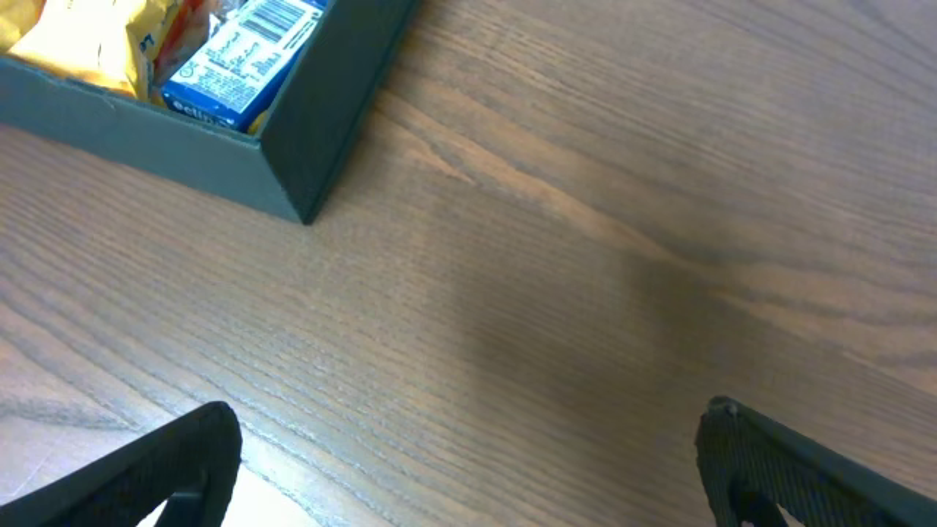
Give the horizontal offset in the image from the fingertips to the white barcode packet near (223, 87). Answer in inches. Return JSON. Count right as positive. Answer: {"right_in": -3.9}
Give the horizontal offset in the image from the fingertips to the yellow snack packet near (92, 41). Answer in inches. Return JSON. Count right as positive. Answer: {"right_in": -5.9}
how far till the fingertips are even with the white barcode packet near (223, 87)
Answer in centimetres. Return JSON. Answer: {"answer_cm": 13.3}
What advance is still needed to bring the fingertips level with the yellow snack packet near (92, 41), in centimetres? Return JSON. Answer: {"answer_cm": 13.4}
